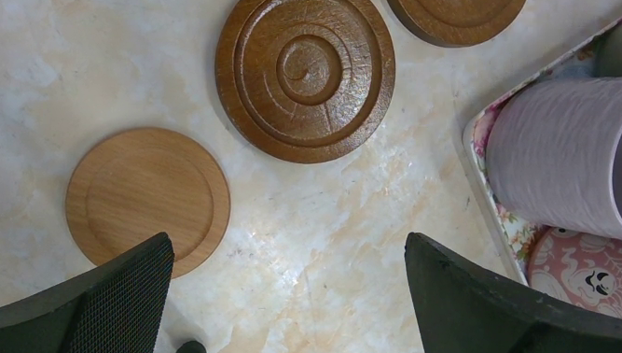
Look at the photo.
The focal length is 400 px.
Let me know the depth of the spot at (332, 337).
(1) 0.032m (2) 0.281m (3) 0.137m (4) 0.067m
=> 2
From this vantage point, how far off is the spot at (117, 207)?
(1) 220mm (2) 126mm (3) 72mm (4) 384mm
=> 1
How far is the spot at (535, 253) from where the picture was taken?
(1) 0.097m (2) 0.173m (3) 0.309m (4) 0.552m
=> 3
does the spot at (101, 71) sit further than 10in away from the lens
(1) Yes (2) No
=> 2
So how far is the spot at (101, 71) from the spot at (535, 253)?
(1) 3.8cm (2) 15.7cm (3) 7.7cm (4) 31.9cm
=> 4
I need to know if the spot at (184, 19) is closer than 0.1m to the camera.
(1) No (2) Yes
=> 1
